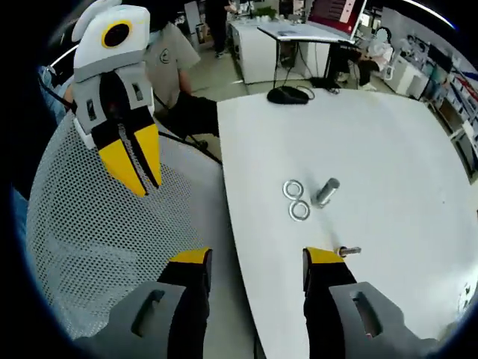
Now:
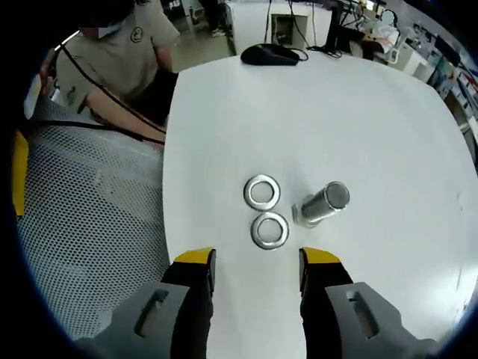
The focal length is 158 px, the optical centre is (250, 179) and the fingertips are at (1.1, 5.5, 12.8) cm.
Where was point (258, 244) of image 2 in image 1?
[293, 218]
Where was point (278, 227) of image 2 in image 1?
[304, 208]
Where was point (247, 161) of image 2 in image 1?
[280, 170]
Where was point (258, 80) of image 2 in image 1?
[282, 117]
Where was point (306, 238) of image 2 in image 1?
[319, 215]
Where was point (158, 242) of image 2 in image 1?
[217, 226]
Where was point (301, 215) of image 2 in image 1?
[316, 200]
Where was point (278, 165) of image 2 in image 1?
[301, 174]
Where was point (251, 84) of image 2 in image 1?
[278, 120]
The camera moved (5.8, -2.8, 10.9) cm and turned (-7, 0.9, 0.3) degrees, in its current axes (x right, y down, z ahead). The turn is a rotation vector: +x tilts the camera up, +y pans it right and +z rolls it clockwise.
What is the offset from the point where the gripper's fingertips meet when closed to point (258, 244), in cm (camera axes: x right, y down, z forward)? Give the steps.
In image 1: (293, 218)
Lens distortion: small
Without the rotation = (293, 218) rotated by (7, -0.9, -0.3) degrees = (290, 198)
Disparity in y = 198 − 244 = -46 px
Pixels from centre = 198 − 179 = 19 px
Depth = (focal length × move down − pixels from centre × move ahead) / disparity = (158 × (-2.8) − 19 × 10.9) / (-46) = (-442.4 − 207.1) / (-46) = -649.5 / (-46) = 14.1 cm
Right of the camera ≈ 0.8 cm
Down from the camera ≈ 6.2 cm
Offset = (right, down, depth) − fingertips = (0.8, 6.2, 14.1) − (1.1, 5.5, 12.8) = (-0.3, 0.7, 1.3) cm
Is that point where the fingertips would close? maybe
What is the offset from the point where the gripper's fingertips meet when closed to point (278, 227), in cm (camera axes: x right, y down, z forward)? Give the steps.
In image 1: (304, 208)
Lens distortion: small
Without the rotation = (304, 208) rotated by (7, -0.9, -0.3) degrees = (301, 188)
Disparity in y = 188 − 227 = -39 px
Pixels from centre = 188 − 179 = 9 px
Depth = (focal length × move down − pixels from centre × move ahead) / disparity = (158 × (-2.8) − 9 × 10.9) / (-39) = (-442.4 − 98.1) / (-39) = -540.5 / (-39) = 13.9 cm
Right of the camera ≈ 2.6 cm
Down from the camera ≈ 4.4 cm
Offset = (right, down, depth) − fingertips = (2.6, 4.4, 13.9) − (1.1, 5.5, 12.8) = (1.5, -1.1, 1.1) cm
Is that point where the fingertips would close? maybe
